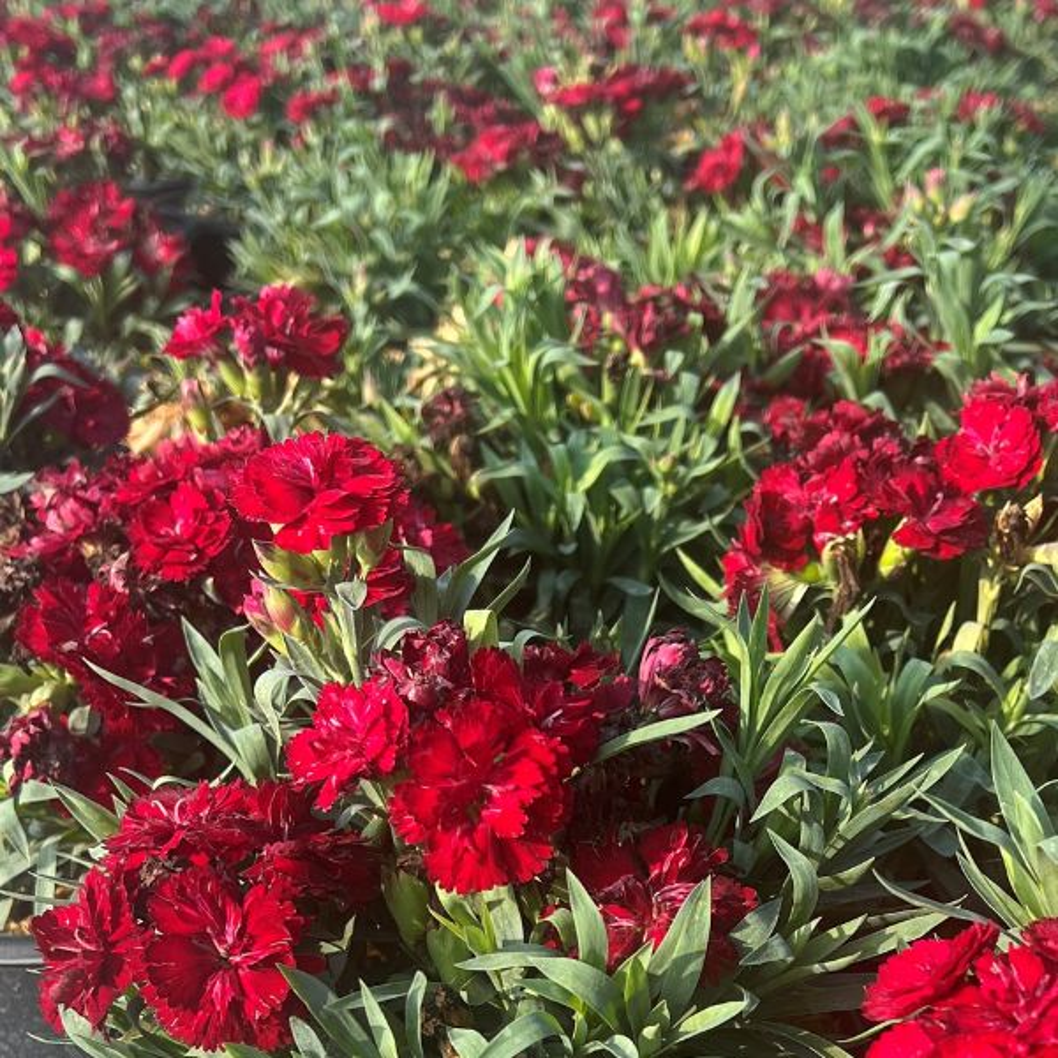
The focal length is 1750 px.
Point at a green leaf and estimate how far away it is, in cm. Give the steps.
Position in the image: (683, 951)
Endpoints: (670, 1014), (706, 879)
Size in pixels = √((706 - 670)² + (1014 - 879)²) = 140 px
Physical size ≈ 3.2 cm
Depth = focal length · physical size / size in pixels = 1750 · 3.2 / 140 = 40.0 cm
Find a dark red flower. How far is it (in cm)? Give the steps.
Position in the image: (484, 787)
Endpoints: (471, 891), (498, 653)
Size in pixels = √((498 - 471)² + (891 - 653)²) = 240 px
Physical size ≈ 5.2 cm
Depth = focal length · physical size / size in pixels = 1750 · 5.2 / 240 = 37.9 cm
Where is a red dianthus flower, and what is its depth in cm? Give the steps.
Position in the image: (318, 489)
Endpoints: (233, 494), (402, 484)
Size in pixels = √((402 - 233)² + (494 - 484)²) = 169 px
Physical size ≈ 3.9 cm
Depth = focal length · physical size / size in pixels = 1750 · 3.9 / 169 = 40.4 cm
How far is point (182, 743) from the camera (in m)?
0.512
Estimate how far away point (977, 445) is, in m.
0.500
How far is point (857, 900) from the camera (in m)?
0.455
